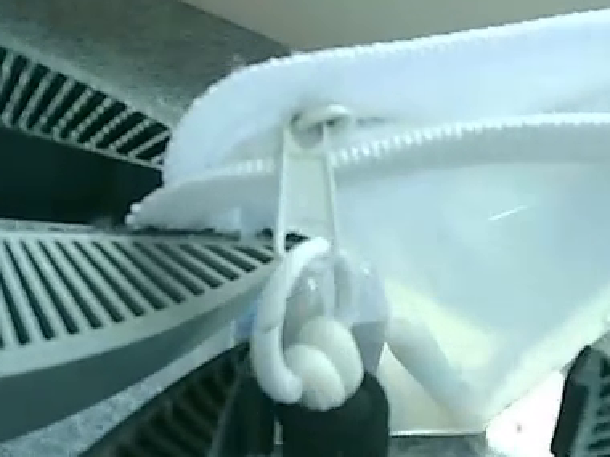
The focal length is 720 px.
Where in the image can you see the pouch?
(567, 196)

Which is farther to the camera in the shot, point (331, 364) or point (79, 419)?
point (79, 419)

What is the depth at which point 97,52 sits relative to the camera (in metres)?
0.559

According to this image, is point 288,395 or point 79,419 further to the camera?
point 79,419

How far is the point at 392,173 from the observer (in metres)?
0.130

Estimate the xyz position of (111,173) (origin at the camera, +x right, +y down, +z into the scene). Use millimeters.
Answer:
(-39, -11, 147)

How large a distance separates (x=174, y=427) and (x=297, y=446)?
0.023 m

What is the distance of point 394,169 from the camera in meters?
0.130

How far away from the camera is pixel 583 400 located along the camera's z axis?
11.5 cm

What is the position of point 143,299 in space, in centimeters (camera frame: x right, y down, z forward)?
(-2.4, 1.1, 11.1)

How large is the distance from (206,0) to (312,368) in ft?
1.918

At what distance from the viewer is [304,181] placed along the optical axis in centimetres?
13.0

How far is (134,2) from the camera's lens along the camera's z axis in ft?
2.127

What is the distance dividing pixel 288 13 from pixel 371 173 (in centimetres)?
49.3

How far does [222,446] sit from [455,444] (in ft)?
0.701

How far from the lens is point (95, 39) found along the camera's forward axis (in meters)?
0.576

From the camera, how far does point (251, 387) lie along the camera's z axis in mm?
114
